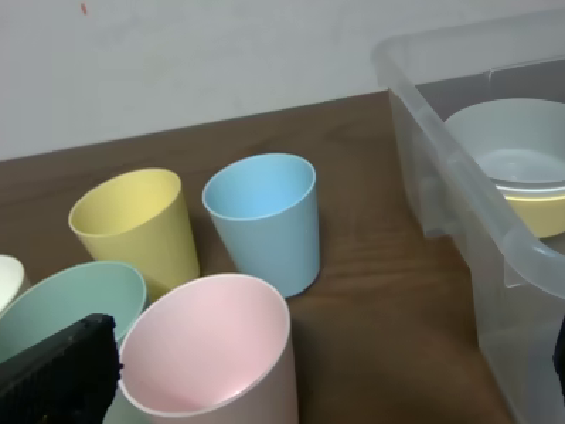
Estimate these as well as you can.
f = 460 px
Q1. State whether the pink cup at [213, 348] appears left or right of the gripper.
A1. Left

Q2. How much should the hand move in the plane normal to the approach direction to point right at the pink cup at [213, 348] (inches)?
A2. Left: 2 inches, down: 5 inches

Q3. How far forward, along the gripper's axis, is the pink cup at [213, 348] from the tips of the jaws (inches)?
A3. 4 inches

